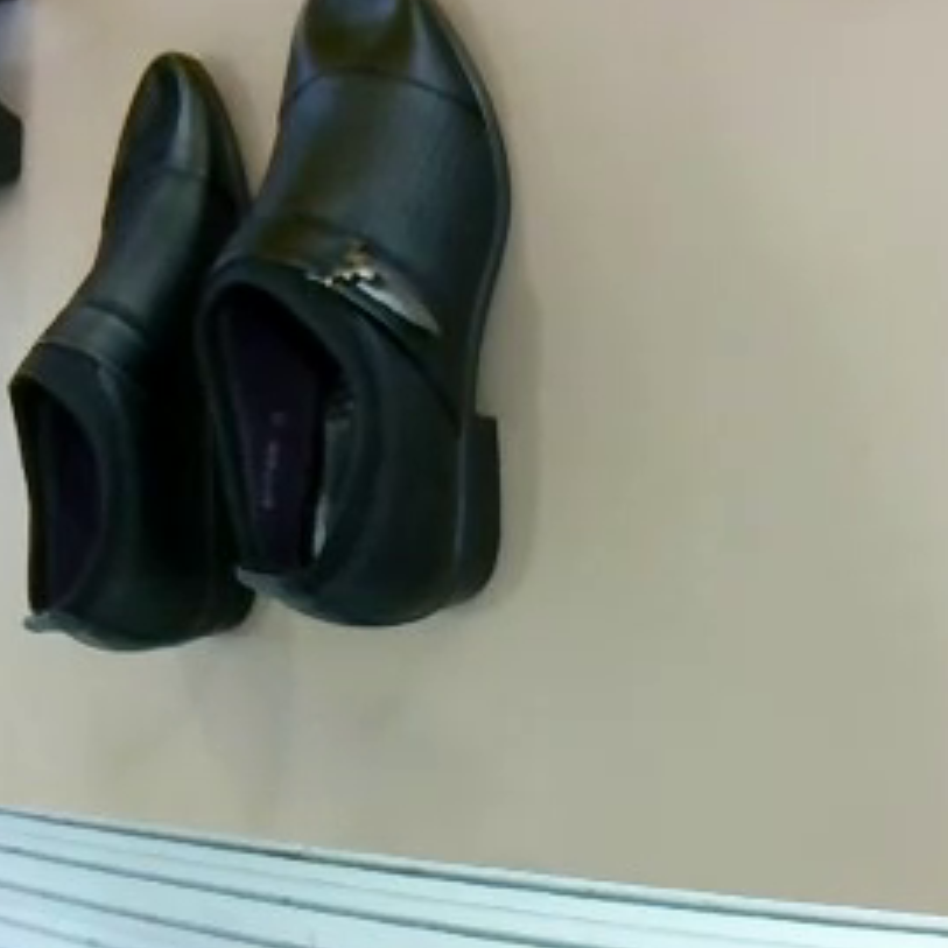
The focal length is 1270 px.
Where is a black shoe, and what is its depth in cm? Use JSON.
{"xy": [348, 295], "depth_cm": 41.3}
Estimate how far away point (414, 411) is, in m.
0.425
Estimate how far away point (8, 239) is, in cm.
66.0
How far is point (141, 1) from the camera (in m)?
0.577
